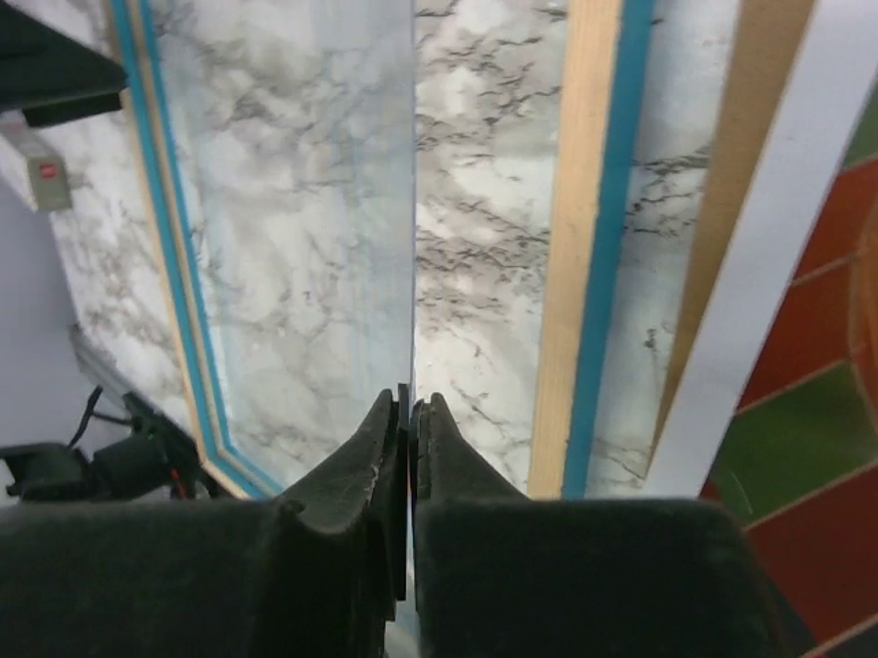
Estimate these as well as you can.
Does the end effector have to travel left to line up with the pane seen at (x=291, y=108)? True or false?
True.
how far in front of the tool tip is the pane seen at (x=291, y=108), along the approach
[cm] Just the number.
17.3
